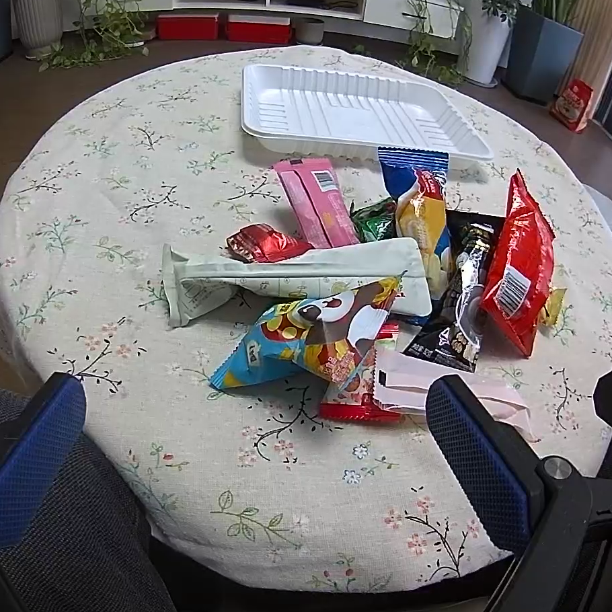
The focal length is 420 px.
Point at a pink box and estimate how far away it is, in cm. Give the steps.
Location: (313, 203)
Edge pixels: (293, 213), (341, 193)
Apparent size = sqrt((341 - 293)^2 + (213 - 193)^2) = 52 px
Actual size ≈ 4.0 cm
Depth = focal length * actual size / apparent size = 420 * 4.0 / 52 = 32.3 cm
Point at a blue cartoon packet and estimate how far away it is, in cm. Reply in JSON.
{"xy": [302, 344], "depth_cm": 19.5}
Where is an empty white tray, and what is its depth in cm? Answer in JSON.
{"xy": [356, 116], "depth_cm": 48.5}
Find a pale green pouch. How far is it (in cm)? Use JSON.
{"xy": [302, 277], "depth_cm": 24.8}
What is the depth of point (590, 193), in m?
0.750
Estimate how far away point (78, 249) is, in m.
0.302
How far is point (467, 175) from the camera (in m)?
0.415
